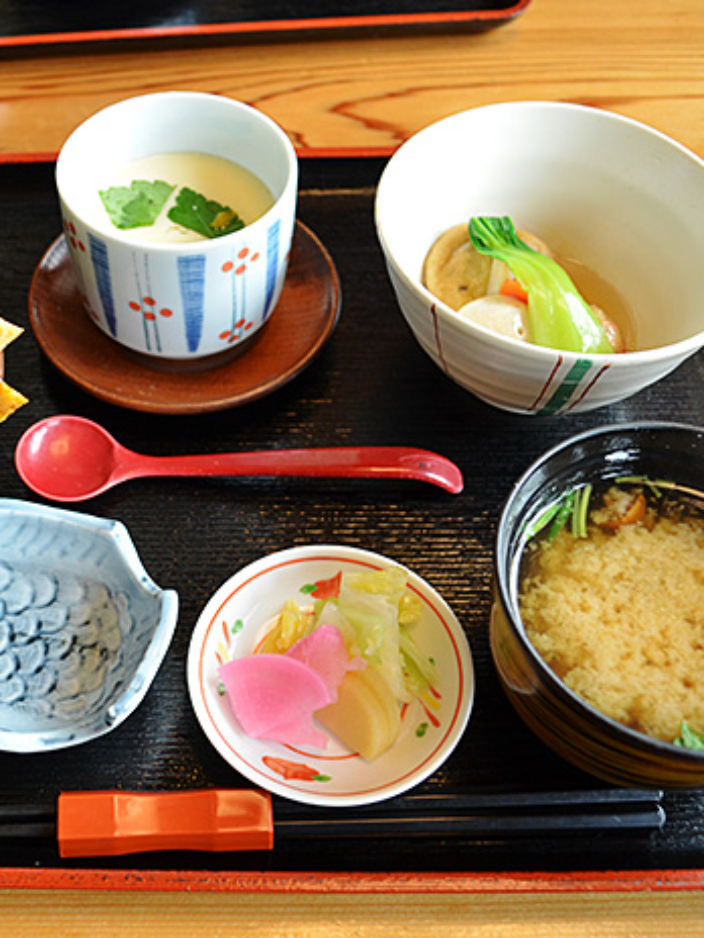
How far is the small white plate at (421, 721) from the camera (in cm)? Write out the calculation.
Opposite edges: (187, 676), (474, 676)
True size across the view ≈ 9.4 cm
Size in pixels = 474 - 187 = 287 px
Focal length ≈ 1170 px
Depth = focal length × true size / size in pixels = 1170 × 9.4 / 287 = 38.3 cm
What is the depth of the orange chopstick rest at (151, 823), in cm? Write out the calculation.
Opposite edges: (55, 825), (273, 822)
True size across the view ≈ 6.6 cm
Size in pixels = √((273 - 55)² + (825 - 822)²) = 218 px
Depth = focal length × true size / size in pixels = 1170 × 6.6 / 218 = 35.4 cm
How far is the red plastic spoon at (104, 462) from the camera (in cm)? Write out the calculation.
Opposite edges: (13, 457), (449, 459)
True size across the view ≈ 16.6 cm
Size in pixels = √((449 - 13)² + (459 - 457)²) = 436 px
Depth = focal length × true size / size in pixels = 1170 × 16.6 / 436 = 44.5 cm
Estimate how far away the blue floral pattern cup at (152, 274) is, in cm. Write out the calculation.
Opposite edges: (178, 92), (178, 361)
True size across the view ≈ 10.3 cm
Size in pixels = 361 - 92 = 269 px
Depth = focal length × true size / size in pixels = 1170 × 10.3 / 269 = 44.8 cm
